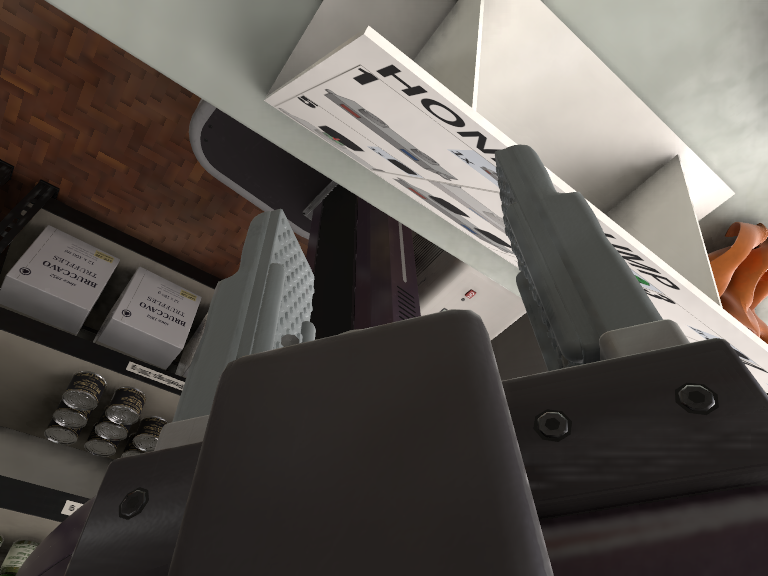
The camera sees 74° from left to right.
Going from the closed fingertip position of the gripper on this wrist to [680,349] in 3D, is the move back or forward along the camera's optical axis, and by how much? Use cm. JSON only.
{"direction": "back", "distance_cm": 8.7}

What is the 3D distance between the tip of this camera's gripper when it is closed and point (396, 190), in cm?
35.3

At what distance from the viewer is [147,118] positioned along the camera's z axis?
1326 mm

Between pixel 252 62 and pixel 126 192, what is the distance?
1.222 metres

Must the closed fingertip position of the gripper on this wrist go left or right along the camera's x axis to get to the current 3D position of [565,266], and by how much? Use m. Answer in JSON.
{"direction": "right", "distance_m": 0.032}

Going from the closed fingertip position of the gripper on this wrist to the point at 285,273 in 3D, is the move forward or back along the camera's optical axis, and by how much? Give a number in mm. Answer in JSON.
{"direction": "back", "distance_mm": 24}

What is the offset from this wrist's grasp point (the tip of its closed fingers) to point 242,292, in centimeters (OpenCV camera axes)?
(-3.8, 2.2, -3.3)

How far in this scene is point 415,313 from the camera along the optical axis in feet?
2.557

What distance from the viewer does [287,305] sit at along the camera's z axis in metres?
0.136

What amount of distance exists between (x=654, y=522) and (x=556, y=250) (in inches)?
2.41

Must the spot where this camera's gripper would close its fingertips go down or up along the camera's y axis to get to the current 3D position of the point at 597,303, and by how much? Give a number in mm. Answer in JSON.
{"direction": "down", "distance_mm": 24}

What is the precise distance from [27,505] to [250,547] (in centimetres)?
117.7

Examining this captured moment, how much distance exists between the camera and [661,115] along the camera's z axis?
0.458 meters

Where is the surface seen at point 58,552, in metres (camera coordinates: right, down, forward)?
(-0.229, 0.186, 0.360)

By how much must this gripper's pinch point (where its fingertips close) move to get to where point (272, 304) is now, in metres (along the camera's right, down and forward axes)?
(-0.030, 0.025, -0.036)

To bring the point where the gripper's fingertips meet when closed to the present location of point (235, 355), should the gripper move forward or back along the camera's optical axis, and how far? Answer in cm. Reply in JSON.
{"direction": "back", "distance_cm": 4.8}

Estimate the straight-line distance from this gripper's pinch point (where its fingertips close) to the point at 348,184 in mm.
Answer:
351

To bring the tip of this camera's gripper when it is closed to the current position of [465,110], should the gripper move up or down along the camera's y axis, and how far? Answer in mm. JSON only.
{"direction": "up", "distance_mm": 41}

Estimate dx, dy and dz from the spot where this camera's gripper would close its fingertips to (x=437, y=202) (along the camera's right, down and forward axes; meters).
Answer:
(0.041, -0.051, 0.274)

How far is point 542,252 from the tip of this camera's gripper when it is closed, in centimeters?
5.9
